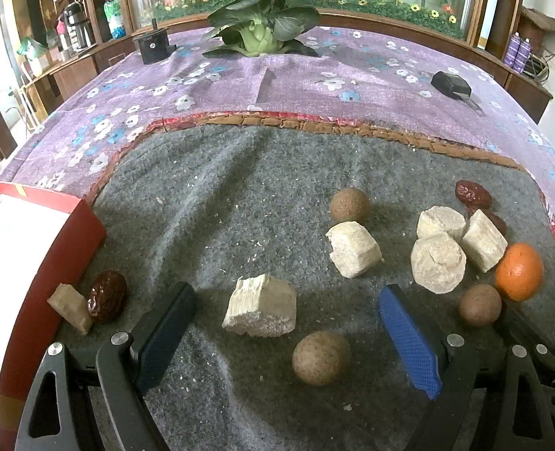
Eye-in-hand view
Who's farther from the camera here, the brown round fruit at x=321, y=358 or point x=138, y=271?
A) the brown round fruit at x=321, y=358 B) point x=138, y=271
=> B
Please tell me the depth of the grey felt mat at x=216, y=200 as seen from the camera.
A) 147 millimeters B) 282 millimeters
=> A
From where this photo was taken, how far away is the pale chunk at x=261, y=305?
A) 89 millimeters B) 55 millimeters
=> A
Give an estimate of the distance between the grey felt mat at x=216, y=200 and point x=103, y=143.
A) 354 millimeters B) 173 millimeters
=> B
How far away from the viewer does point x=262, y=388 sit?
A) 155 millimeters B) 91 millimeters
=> B
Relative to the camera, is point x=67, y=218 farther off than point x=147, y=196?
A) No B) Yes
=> A
